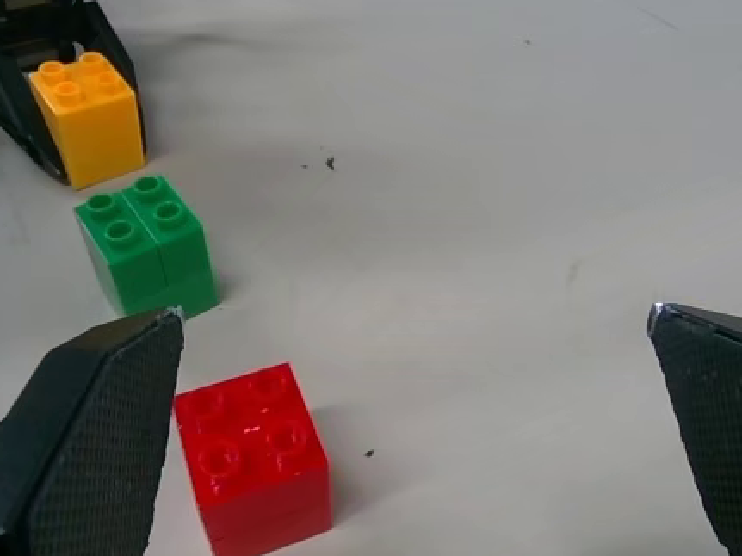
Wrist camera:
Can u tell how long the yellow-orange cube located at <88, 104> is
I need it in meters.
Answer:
close to 0.046 meters
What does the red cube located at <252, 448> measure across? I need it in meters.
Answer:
I'd estimate 0.029 meters.
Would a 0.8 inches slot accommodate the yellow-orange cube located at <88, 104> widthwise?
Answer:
no
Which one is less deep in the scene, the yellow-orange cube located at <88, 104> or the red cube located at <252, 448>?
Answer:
That's the red cube.
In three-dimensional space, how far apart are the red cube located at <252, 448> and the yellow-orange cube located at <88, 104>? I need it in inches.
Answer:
Straight line: 6.2 inches.
